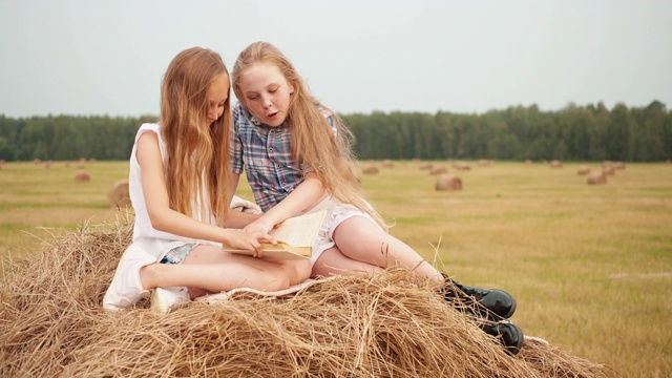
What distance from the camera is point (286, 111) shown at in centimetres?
369

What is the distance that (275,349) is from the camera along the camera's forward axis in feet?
8.72

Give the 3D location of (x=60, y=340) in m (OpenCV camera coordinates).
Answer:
(-1.12, 0.62, 3.00)

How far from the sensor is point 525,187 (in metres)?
23.1

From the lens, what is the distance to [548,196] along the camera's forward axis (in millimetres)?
19219

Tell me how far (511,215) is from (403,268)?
11.9m

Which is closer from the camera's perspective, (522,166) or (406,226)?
(406,226)

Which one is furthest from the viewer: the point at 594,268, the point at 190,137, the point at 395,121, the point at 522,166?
the point at 395,121

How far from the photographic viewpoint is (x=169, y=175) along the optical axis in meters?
3.48

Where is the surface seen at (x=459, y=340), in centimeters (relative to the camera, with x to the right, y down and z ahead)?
(49, 61, 295)

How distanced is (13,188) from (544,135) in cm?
3562

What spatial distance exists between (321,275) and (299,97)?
93 cm

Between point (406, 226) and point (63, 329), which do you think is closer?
point (63, 329)

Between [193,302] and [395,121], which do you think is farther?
[395,121]

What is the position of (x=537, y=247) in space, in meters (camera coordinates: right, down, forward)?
(2.88, 0.84, 10.57)

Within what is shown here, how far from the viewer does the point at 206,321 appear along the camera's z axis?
2684 millimetres

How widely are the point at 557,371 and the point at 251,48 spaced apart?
7.07ft

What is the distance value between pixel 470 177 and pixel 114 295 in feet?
82.7

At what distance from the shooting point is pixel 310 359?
2689 mm

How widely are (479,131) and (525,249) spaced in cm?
4396

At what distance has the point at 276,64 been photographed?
12.1ft

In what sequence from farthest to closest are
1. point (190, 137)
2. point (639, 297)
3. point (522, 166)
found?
point (522, 166) > point (639, 297) > point (190, 137)

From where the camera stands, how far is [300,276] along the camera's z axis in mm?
3311
